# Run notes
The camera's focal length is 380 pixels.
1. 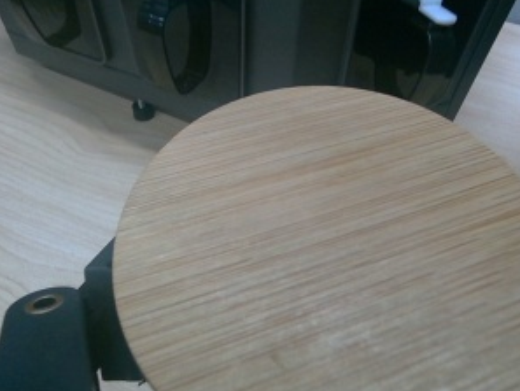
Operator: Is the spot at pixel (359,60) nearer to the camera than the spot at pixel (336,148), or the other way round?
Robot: spot at pixel (336,148)
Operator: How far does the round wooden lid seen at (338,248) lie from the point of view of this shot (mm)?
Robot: 65
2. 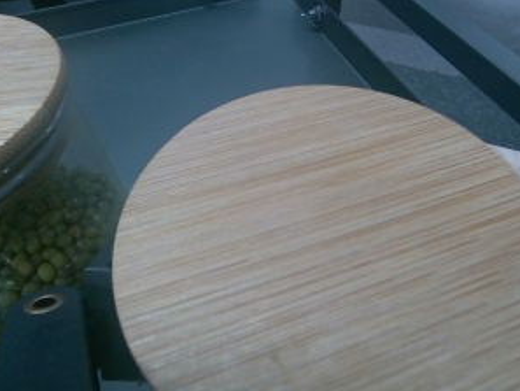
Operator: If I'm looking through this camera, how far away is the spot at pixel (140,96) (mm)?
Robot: 215
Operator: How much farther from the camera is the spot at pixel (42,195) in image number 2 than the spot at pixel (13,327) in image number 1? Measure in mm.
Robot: 23
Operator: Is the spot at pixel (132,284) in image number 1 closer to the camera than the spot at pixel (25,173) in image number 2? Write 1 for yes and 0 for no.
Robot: 1
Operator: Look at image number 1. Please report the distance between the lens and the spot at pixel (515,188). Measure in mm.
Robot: 71
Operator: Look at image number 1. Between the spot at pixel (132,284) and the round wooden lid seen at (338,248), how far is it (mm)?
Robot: 34
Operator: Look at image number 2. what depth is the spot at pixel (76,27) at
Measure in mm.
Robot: 252
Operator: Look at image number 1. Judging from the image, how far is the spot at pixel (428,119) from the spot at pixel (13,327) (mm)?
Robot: 90
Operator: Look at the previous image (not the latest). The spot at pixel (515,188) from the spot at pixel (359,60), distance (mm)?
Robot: 148
